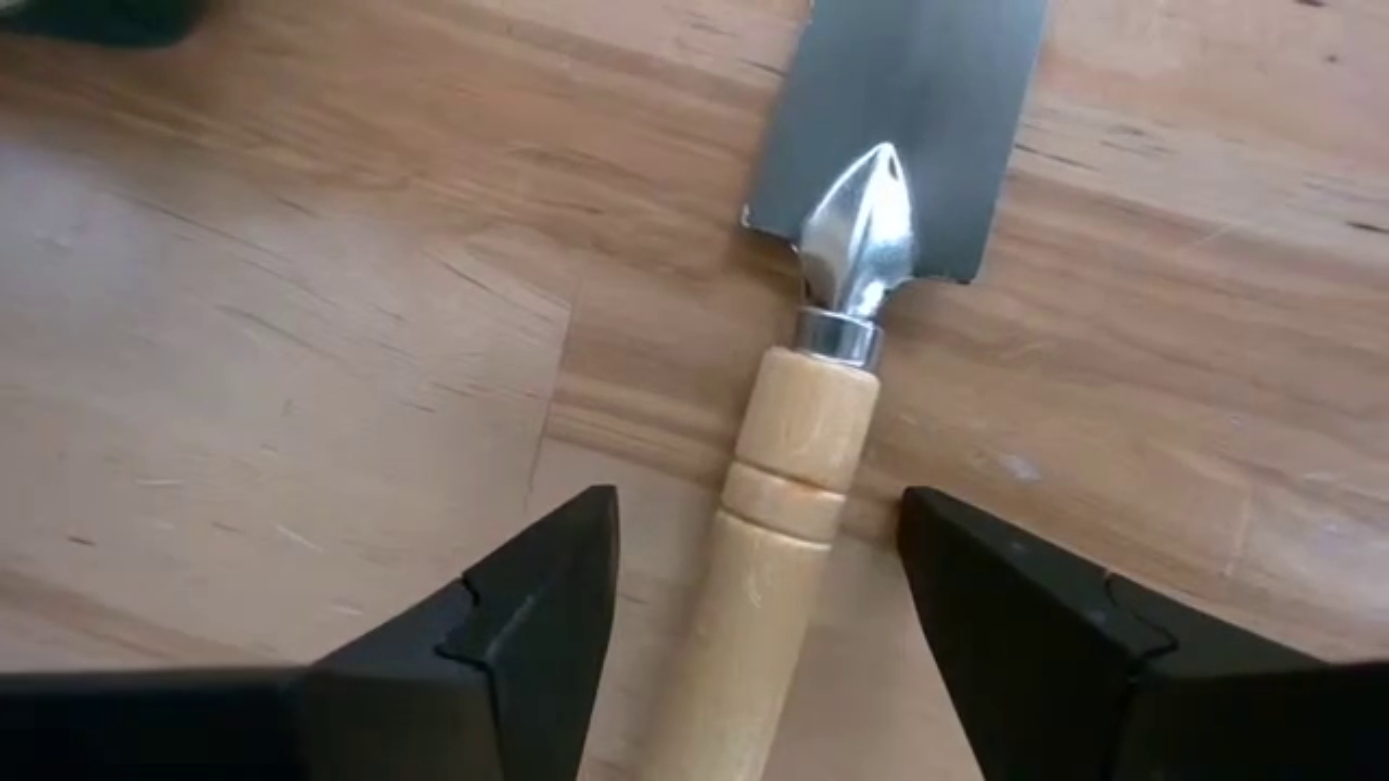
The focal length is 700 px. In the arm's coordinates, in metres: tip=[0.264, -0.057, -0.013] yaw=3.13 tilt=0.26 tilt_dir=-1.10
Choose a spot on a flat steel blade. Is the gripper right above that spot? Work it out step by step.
Flat steel blade: at (908, 120)
Where the gripper would land: (774, 511)
Offset right in the image: about 0.018 m
Offset up in the image: about 0.057 m
Image right, in the arm's axes = (cos(yaw), sin(yaw)) = (cos(3.13), sin(3.13)) = (-1.000, 0.012)
Image up, in the arm's axes = (-sin(yaw), cos(yaw)) = (-0.012, -1.000)
Move = offset right * image right + offset up * image up = 0.018 * (-1.000, 0.012) + 0.057 * (-0.012, -1.000) = (-0.019, -0.057) m
New position = tip + move = (0.264, -0.057) + (-0.019, -0.057) = (0.245, -0.114) m
Length of the move = sqrt((-0.019)^2 + (-0.057)^2) = 0.060 m
Lined up (within 0.02 m)? 0.060 >= 0.02, so no
